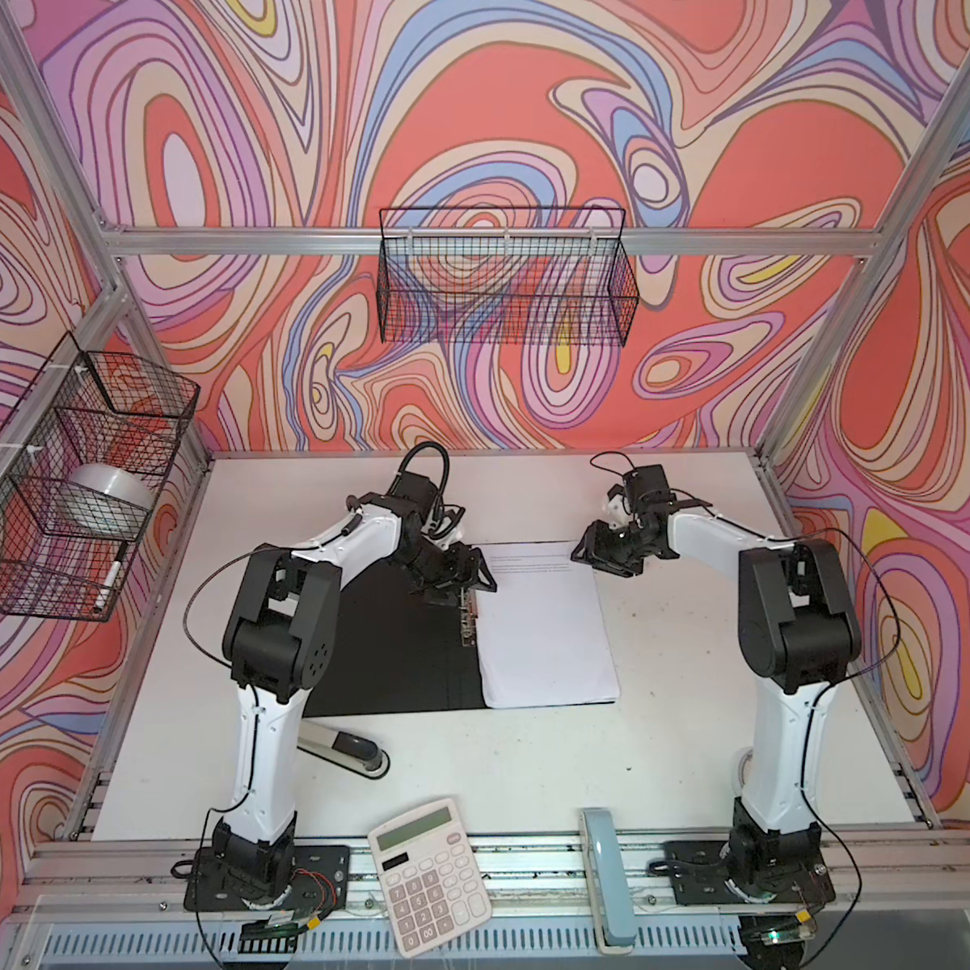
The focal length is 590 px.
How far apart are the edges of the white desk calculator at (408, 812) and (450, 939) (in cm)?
14.5
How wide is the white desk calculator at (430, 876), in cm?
11.7
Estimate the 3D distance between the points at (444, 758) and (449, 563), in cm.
27.8
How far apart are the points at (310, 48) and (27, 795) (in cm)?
102.8
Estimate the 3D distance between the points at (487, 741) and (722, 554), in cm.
42.8
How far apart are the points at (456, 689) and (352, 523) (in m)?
0.365
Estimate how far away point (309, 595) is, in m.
0.570
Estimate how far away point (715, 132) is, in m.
0.840
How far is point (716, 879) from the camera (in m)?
0.743
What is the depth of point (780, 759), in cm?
61.1
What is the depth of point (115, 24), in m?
0.726
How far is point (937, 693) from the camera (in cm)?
83.7
